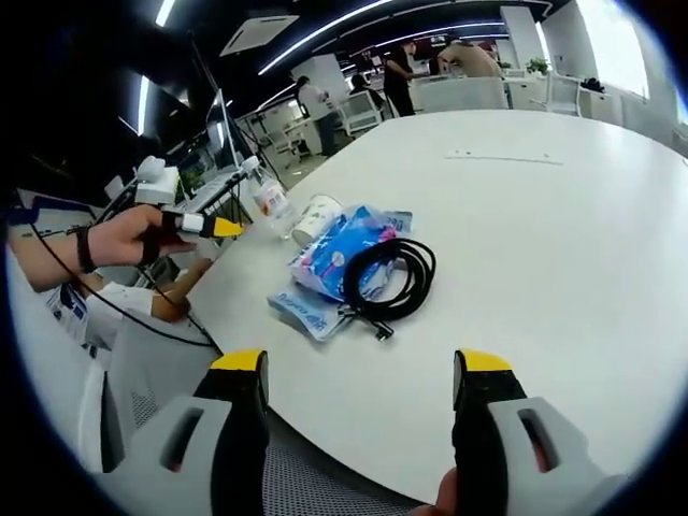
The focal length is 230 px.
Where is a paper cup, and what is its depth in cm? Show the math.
Pixel: (324, 209)
Edges: (294, 240), (333, 199)
Size in pixels = sqrt((333 - 294)**2 + (240 - 199)**2) = 57 px
Actual size ~ 9.5 cm
Depth = focal length * actual size / size in pixels = 230 * 9.5 / 57 = 38.3 cm
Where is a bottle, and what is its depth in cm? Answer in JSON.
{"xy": [269, 194], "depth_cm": 38.8}
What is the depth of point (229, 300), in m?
0.373
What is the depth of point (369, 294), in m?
0.264
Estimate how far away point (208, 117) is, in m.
0.591
